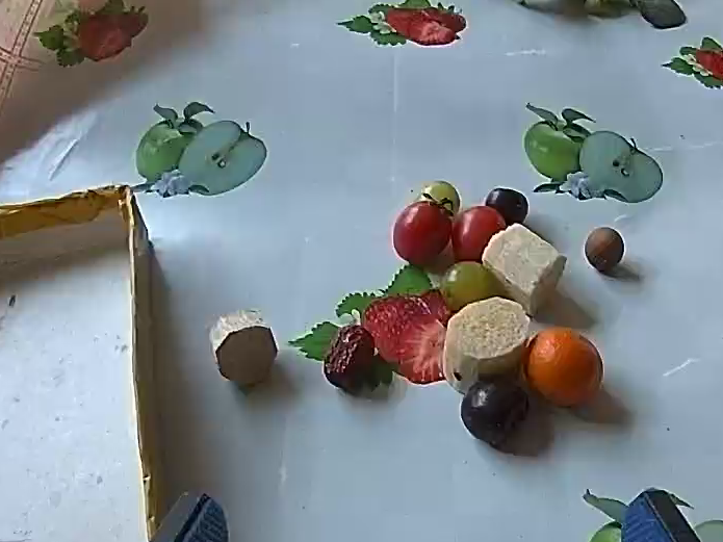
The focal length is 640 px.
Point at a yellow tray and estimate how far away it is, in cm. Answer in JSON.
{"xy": [138, 314], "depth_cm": 27.2}
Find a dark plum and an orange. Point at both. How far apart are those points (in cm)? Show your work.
Dark plum: at (493, 410), depth ≈ 26.4 cm
Orange: at (564, 365), depth ≈ 26.7 cm
Gap across the image ≈ 3.6 cm
Depth gap = 26.7 - 26.4 = 0.3 cm
Distance = sqrt(gap across the image^2 + depth gap^2) = sqrt(3.6^2 + 0.3^2) = 3.6 cm
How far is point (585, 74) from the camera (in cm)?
43.5
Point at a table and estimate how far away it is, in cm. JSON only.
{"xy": [663, 136], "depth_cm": 41.0}
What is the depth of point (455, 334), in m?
0.28
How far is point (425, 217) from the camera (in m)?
0.32
